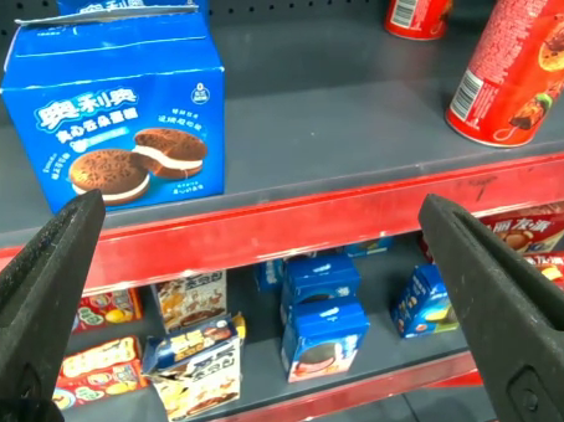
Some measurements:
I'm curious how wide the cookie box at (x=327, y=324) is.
12.0 cm
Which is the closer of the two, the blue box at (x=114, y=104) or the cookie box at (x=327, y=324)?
the blue box
